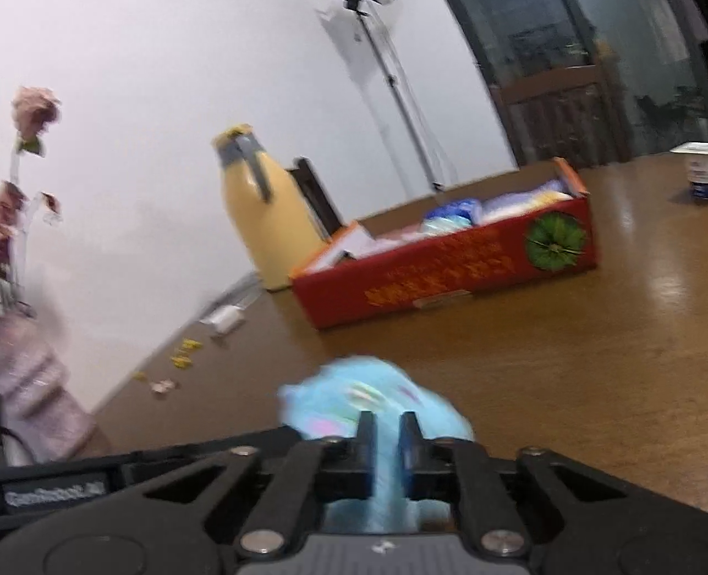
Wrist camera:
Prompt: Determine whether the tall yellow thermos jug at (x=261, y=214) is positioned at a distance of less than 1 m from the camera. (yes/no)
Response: yes

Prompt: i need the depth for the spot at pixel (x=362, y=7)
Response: 163.8 cm

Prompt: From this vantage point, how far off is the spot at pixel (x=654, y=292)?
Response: 25.5 cm

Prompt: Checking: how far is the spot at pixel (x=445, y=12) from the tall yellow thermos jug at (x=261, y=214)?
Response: 165.9 cm

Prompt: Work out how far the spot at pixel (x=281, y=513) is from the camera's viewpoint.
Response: 6.2 cm

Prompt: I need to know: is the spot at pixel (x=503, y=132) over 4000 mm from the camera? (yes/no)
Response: no

